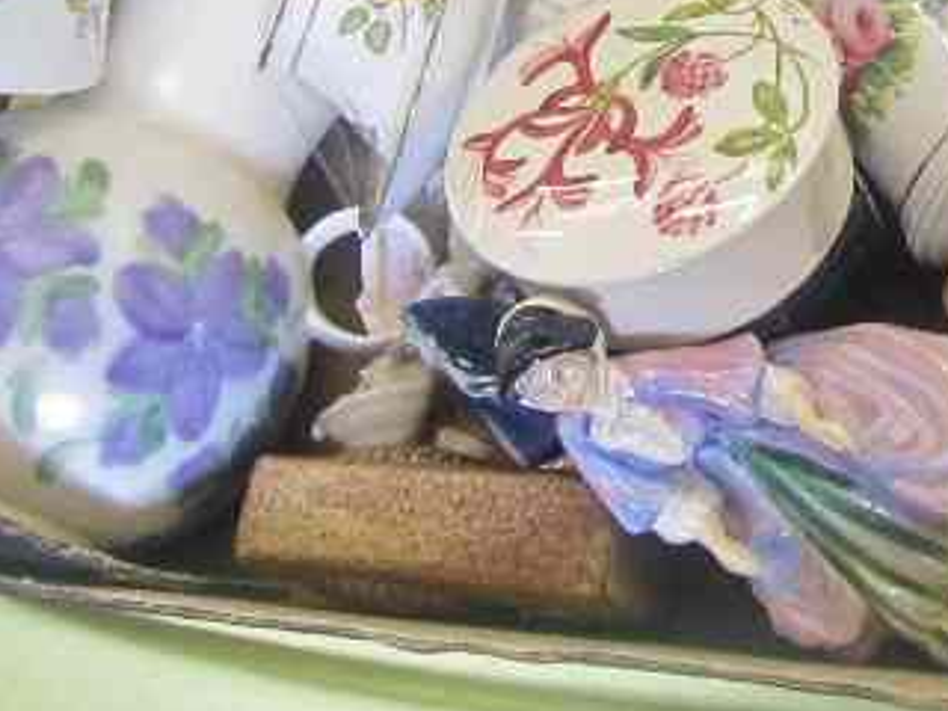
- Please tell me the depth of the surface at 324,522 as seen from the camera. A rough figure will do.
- 92cm
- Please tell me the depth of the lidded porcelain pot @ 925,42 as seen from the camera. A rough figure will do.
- 93cm
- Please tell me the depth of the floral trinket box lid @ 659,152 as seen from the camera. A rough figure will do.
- 89cm
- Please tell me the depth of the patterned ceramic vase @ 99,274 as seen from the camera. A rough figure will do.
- 92cm
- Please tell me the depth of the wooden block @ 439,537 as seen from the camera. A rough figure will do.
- 91cm
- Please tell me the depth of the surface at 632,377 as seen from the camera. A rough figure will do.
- 87cm
